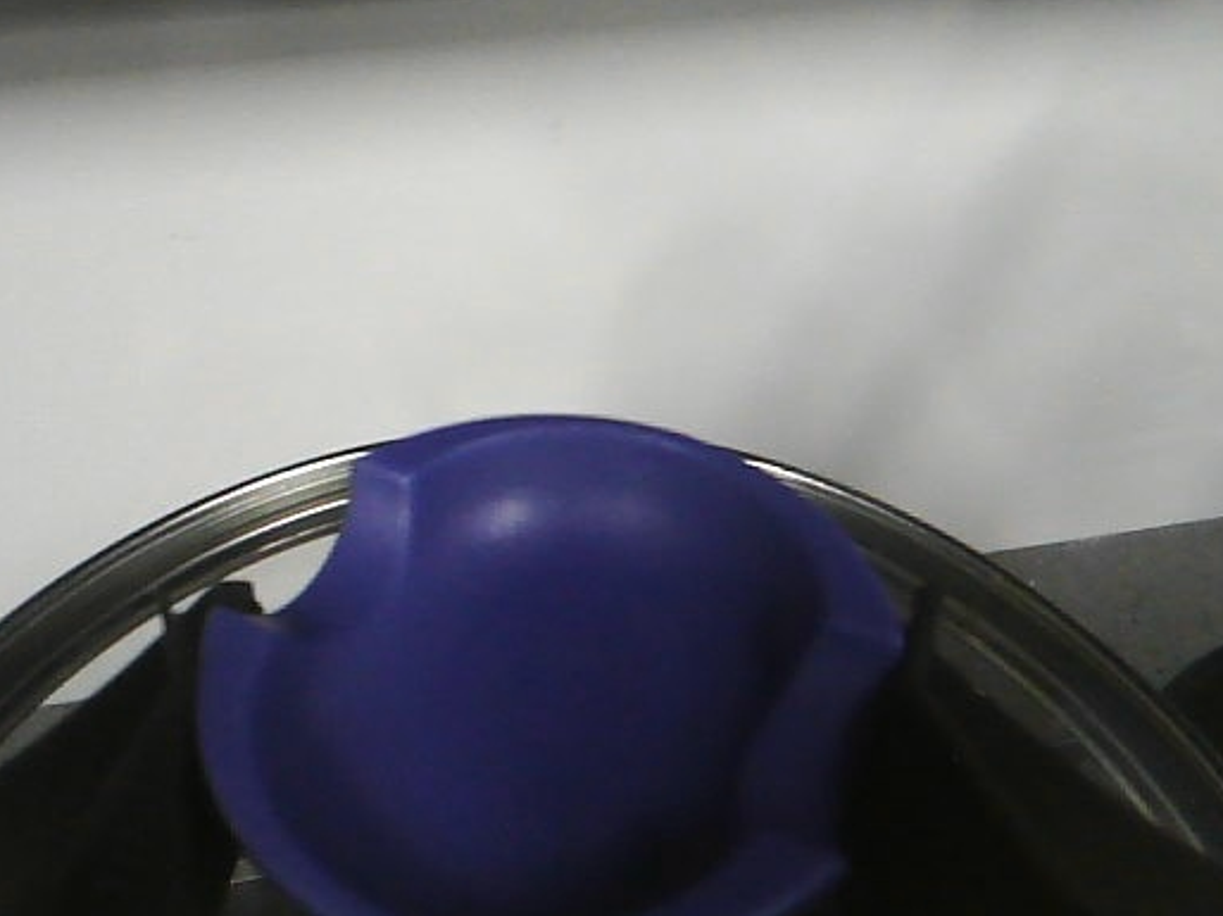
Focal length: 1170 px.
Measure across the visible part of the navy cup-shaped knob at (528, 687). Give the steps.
Actual span ≈ 5.3 cm
Endpoints: (201, 687), (876, 687)
Span in the image = 876 − 201 = 675 px
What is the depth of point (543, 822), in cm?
9.7
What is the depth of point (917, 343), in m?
0.475
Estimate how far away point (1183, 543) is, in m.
0.547
